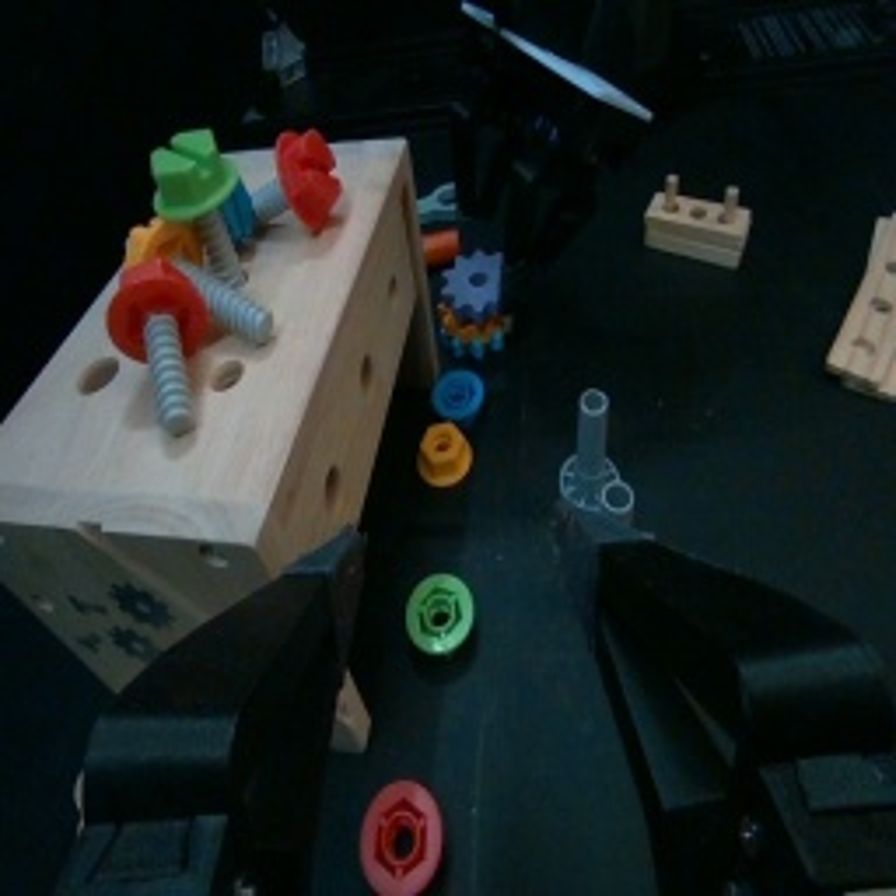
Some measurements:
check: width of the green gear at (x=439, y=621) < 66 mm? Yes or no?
yes
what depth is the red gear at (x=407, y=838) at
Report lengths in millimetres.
213
